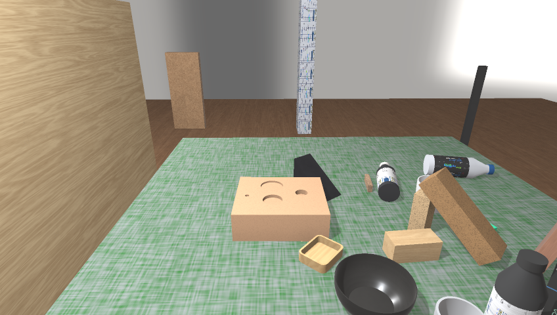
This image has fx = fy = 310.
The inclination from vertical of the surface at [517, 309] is 0 degrees.
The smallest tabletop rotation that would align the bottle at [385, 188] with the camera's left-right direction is 76 degrees.
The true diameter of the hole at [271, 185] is 0.054 m.
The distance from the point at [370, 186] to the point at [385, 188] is 0.057 m.
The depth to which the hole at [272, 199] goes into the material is 0.008 m.
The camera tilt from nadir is 67 degrees.
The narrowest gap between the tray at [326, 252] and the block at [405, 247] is 0.087 m.
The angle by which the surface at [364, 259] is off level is 84 degrees.
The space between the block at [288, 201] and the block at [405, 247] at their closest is 0.110 m.
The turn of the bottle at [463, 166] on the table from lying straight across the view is 11 degrees.
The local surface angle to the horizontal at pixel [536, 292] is 65 degrees.
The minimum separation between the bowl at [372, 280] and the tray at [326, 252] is 0.039 m.
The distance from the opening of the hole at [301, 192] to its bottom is 0.012 m.
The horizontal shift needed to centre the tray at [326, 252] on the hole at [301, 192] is 0.144 m.
